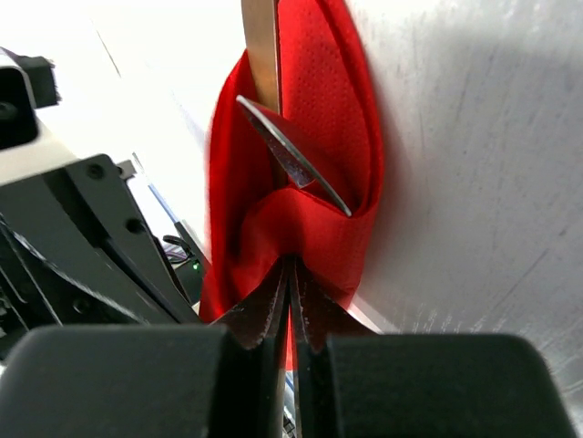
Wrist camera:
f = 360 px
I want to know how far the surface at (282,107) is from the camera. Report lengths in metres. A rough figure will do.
0.10 metres
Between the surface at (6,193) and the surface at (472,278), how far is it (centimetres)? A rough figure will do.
18 centimetres
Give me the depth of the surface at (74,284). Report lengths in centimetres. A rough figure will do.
15 centimetres
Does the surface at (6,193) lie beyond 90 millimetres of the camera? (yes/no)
yes
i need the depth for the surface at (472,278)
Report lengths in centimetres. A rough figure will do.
8 centimetres
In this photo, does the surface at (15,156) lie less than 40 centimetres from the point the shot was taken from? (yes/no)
yes
